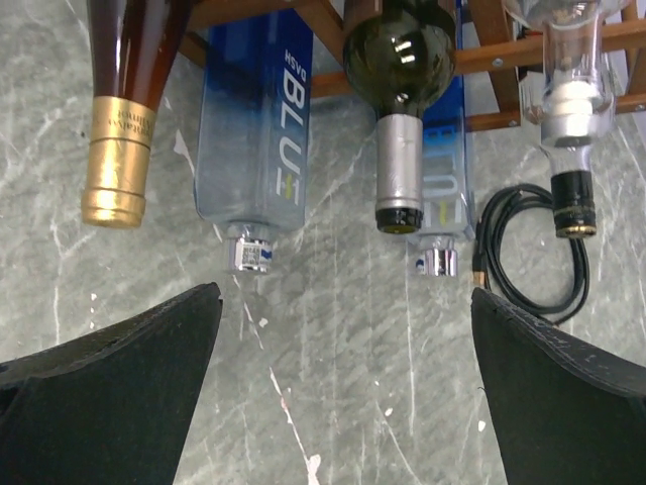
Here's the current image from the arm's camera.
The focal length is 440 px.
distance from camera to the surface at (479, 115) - 39.5 cm
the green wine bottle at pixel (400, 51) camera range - 25.6 cm
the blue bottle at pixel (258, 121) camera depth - 29.6 cm
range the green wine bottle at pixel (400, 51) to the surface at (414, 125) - 4.4 cm
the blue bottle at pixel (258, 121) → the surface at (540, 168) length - 37.2 cm
